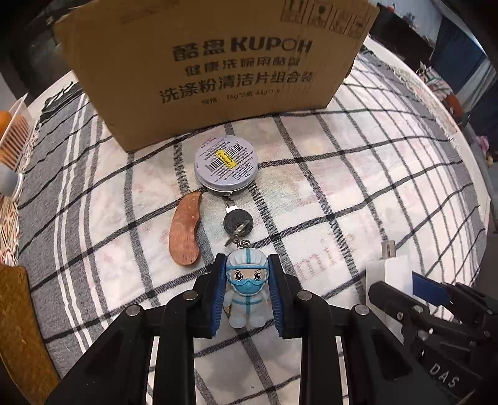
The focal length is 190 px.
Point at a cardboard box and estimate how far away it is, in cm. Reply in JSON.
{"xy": [161, 69], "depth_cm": 9.0}
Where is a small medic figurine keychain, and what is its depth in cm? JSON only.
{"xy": [248, 270], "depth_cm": 10.5}
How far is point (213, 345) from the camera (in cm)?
11.5
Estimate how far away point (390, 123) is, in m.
0.21
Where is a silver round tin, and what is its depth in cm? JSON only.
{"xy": [225, 163], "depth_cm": 13.8}
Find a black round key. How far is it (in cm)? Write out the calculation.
Position in the image: (236, 217)
Edge pixels: (223, 218), (252, 226)
Size in pixels = √((252 − 223)² + (226 − 218)²) = 30 px
Actual size ≈ 2.2 cm
Distance = focal length × actual size / size in pixels = 190 × 2.2 / 30 = 13.9 cm
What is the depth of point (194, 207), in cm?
13.7
